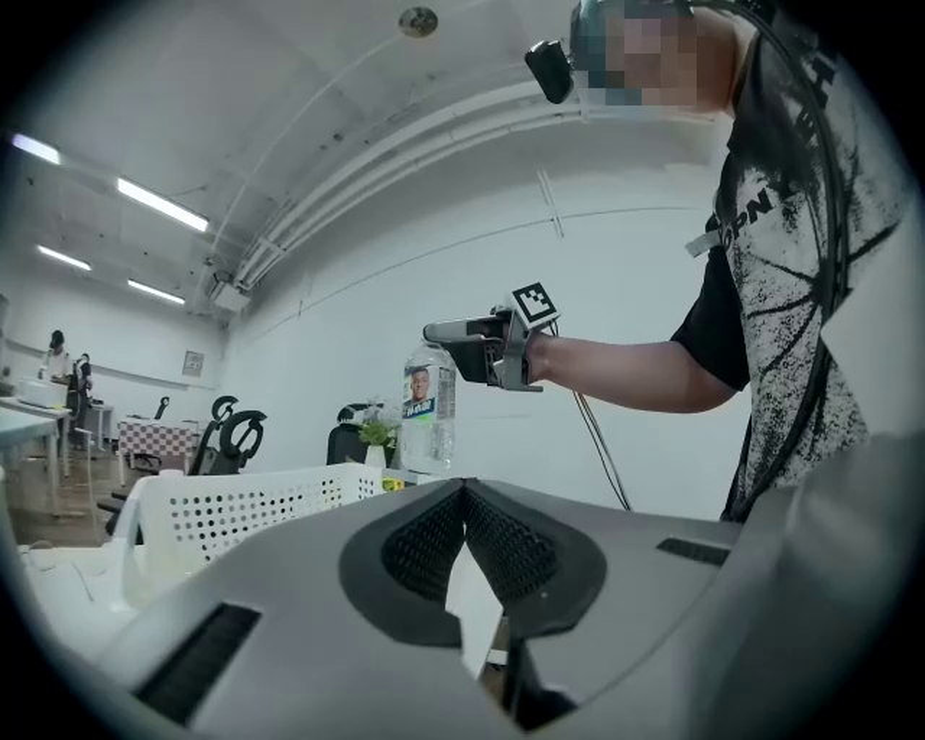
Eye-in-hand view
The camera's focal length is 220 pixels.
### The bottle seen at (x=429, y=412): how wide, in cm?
~6.8 centimeters

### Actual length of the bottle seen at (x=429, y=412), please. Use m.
~0.171 meters

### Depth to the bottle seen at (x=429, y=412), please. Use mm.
~270 millimeters

